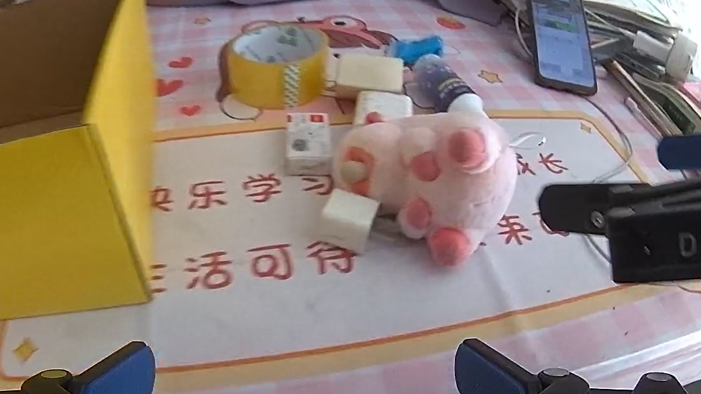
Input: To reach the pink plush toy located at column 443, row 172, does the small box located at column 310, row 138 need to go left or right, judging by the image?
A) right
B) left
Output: A
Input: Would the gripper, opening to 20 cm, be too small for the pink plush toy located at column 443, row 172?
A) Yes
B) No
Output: B
